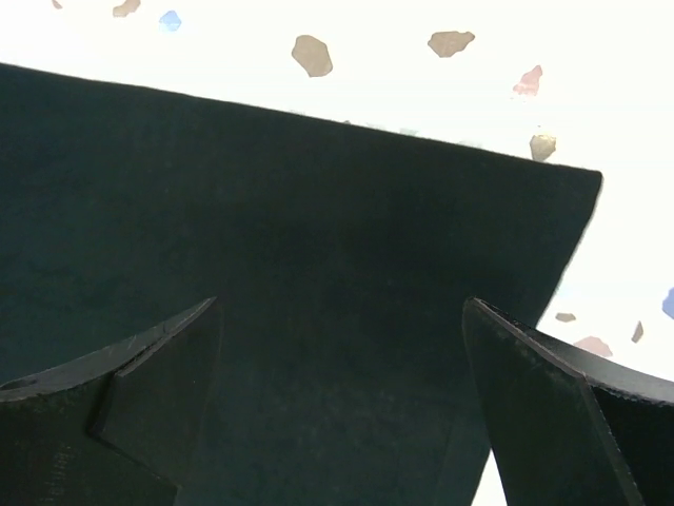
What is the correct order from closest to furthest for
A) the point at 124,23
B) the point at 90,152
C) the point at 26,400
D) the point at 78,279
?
1. the point at 26,400
2. the point at 124,23
3. the point at 90,152
4. the point at 78,279

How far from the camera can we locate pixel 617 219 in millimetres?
191

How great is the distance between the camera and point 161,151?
0.212 metres

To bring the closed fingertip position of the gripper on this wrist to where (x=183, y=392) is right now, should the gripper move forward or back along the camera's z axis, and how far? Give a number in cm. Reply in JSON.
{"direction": "back", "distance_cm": 3.5}

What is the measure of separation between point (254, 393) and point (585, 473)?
0.203 meters

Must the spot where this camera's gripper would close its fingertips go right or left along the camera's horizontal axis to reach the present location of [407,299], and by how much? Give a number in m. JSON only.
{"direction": "right", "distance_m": 0.033}

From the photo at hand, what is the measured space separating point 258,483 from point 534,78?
0.279m

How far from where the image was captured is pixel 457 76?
0.183 metres

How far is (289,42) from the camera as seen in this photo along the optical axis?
0.189 meters

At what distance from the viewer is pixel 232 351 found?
9.49 inches

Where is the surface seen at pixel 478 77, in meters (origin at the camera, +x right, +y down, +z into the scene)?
(0.059, -0.080, 0.182)

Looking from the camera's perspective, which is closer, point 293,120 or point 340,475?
point 293,120

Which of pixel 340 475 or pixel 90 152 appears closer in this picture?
pixel 90 152

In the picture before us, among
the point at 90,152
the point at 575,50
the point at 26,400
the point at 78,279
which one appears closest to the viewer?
the point at 26,400

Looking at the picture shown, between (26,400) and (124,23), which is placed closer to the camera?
(26,400)

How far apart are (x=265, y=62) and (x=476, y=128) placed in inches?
4.02

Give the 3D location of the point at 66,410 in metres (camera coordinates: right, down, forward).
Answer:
(-0.046, 0.025, 0.067)

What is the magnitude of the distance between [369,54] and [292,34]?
0.120 ft

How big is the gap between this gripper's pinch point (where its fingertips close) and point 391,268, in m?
0.069

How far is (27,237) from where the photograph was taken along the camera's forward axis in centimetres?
23.8

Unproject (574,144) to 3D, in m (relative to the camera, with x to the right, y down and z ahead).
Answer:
(0.103, -0.051, 0.184)

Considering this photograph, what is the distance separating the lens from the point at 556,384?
0.277ft

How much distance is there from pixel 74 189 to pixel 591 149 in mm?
262

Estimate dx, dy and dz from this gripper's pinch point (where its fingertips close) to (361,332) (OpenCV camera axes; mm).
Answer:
(10, 22, 76)

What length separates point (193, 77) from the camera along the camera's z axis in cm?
19.9

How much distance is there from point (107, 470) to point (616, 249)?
0.214 meters

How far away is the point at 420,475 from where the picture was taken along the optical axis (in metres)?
0.248
